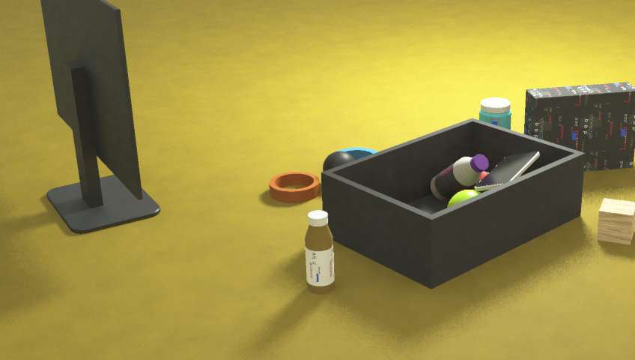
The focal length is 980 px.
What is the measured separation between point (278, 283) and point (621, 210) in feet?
1.920

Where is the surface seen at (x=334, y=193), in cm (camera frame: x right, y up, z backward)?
(2.8, -2.2, -165.7)

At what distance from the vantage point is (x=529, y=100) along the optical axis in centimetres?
189.4

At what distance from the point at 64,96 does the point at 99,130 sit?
9.63 inches

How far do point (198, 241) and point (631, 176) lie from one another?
843 millimetres

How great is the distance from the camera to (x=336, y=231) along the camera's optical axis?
168.3cm

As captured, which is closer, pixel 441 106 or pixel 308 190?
pixel 308 190

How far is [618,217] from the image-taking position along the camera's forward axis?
1.632 m

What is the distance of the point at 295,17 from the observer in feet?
10.424

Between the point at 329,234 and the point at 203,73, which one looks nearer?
the point at 329,234

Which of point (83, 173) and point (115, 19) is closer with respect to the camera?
point (115, 19)

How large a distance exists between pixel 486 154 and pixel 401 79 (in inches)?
27.35

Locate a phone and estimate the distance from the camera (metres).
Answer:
[507,170], 1.699 metres

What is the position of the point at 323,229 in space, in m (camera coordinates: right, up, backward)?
(0.010, -0.076, -1.495)

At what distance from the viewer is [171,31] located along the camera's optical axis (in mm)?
3070

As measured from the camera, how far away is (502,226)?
1607 millimetres

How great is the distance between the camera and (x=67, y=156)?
2.118 m

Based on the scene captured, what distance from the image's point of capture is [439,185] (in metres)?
1.793
